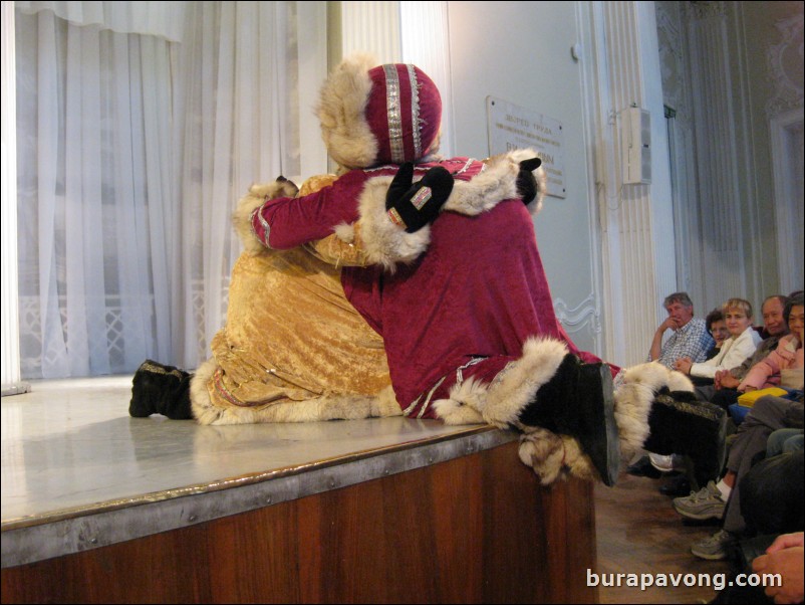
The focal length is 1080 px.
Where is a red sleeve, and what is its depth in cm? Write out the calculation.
Location: (308, 213)
Edge pixels: (256, 235), (362, 189)
Span in pixels = √((362 − 256)² + (235 − 189)²) = 116 px
True span ≈ 28.7 cm
Depth = focal length × true span ÷ span in pixels = 1080 × 28.7 ÷ 116 = 267.2 cm
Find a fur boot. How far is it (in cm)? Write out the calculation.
Location: (549, 410)
Edge pixels: (463, 386), (617, 444)
Span in pixels = √((617 − 463)² + (444 − 386)²) = 165 px
True span ≈ 36.8 cm
Depth = focal length × true span ÷ span in pixels = 1080 × 36.8 ÷ 165 = 240.9 cm
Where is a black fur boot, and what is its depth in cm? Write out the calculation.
Location: (580, 412)
Edge pixels: (556, 371), (616, 479)
Span in pixels = √((616 − 556)² + (479 − 371)²) = 124 px
True span ≈ 27.0 cm
Depth = focal length × true span ÷ span in pixels = 1080 × 27.0 ÷ 124 = 235.2 cm
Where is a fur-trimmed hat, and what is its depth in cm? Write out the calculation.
Location: (378, 113)
Edge pixels: (317, 110), (441, 117)
Span in pixels = √((441 − 317)² + (117 − 110)²) = 124 px
True span ≈ 30.5 cm
Depth = focal length × true span ÷ span in pixels = 1080 × 30.5 ÷ 124 = 265.6 cm
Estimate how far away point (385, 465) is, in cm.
222.6
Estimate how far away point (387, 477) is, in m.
2.232
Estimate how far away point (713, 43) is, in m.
2.278
